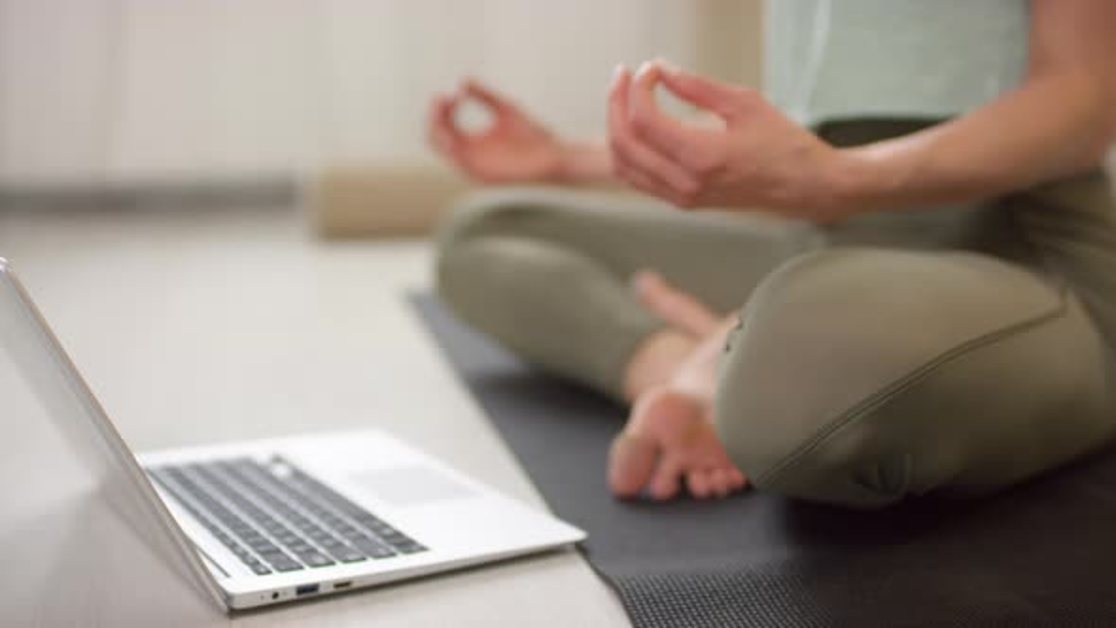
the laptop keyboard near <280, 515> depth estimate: 1.34 metres.
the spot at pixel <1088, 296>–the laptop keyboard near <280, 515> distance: 0.63 metres.
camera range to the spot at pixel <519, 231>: 1.87 metres.
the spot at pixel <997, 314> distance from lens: 1.33 metres.
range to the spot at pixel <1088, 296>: 1.45 metres.
